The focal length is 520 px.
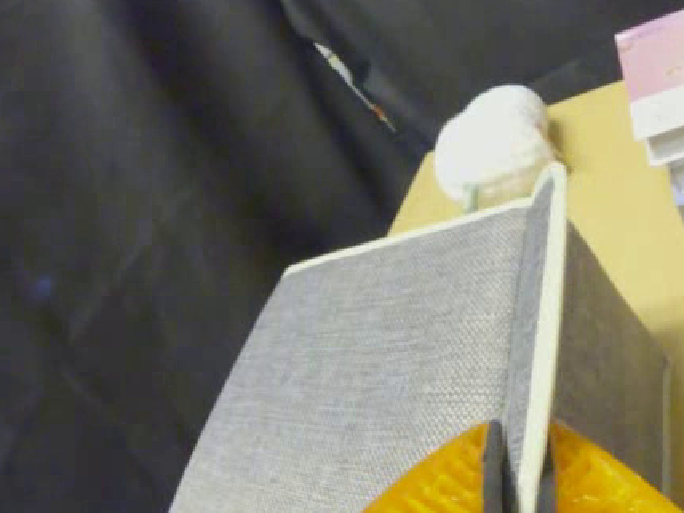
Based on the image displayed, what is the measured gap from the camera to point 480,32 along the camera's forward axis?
2.489 ft

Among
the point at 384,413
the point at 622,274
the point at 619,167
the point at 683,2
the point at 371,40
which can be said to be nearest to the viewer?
the point at 384,413

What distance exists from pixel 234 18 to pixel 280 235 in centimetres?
39.1

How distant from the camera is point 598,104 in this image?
60.4 centimetres

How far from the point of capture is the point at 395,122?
93.8cm

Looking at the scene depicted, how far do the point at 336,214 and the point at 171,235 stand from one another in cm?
29.1

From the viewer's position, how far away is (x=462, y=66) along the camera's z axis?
0.817m

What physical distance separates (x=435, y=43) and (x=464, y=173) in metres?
0.409

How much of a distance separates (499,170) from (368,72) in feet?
1.558

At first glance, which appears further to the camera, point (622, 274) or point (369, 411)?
point (622, 274)

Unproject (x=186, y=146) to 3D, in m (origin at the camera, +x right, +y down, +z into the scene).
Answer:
(-0.216, -0.159, 0.669)

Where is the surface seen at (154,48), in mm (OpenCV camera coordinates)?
(-285, -310, 648)

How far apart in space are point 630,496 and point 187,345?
59.9 cm

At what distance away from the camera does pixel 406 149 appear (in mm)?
958

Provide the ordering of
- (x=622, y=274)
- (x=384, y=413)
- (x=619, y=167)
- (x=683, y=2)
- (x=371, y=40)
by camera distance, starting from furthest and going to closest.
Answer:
(x=371, y=40) > (x=683, y=2) > (x=619, y=167) > (x=622, y=274) > (x=384, y=413)

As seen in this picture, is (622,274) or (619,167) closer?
(622,274)

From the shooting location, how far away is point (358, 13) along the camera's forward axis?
80.8 cm

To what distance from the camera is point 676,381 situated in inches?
11.33

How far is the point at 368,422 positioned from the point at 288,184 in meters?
0.622

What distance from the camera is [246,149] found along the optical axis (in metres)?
0.742

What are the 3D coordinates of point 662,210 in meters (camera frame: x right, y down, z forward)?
(0.283, -0.047, 0.404)

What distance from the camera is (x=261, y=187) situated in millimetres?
751
